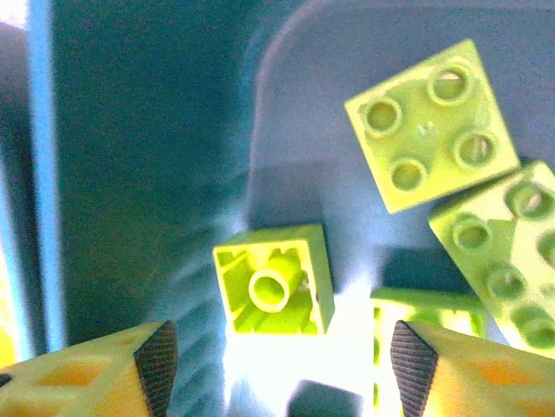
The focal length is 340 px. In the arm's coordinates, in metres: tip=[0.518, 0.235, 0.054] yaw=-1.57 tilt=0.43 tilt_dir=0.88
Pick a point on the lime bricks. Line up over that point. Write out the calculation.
Lime bricks: at (273, 291)
Going straight down, the gripper lands at: (301, 309)
Offset right in the image ≈ -0.010 m
Offset up in the image ≈ 0.005 m
Image right, in the arm's axes = (cos(yaw), sin(yaw)) = (cos(-1.57), sin(-1.57)) = (0.001, -1.000)
Image up, in the arm's axes = (-sin(yaw), cos(yaw)) = (1.000, 0.001)
Move = offset right × image right + offset up × image up = -0.010 × (0.001, -1.000) + 0.005 × (1.000, 0.001) = (0.005, 0.010) m
New position = tip + move = (0.518, 0.235) + (0.005, 0.010) = (0.523, 0.245) m
Length of the move = √(0.005² + 0.010²) = 0.011 m
Already lined up (within 0.02 m)? 0.011 < 0.02, so yes
